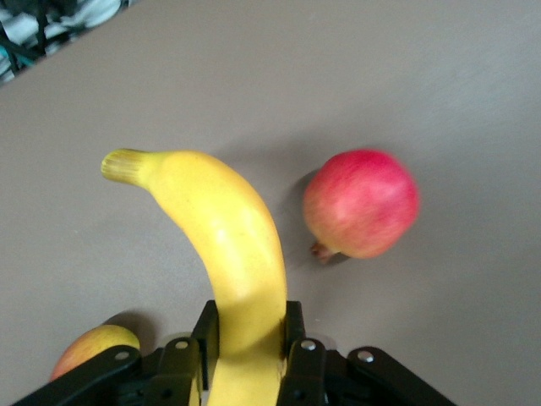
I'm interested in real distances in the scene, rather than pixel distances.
direct distance pixel column 387, row 192–pixel column 356, row 314	12.2cm
depth reading for pixel column 47, row 40	29.1cm
pixel column 510, row 195 camera depth	26.3cm
pixel column 527, row 36 depth value	25.8cm
depth reading for pixel column 356, row 314	27.4cm
pixel column 412, row 215 depth estimate	21.1cm
more remote of pixel column 387, row 192 and pixel column 494, row 195	pixel column 494, row 195
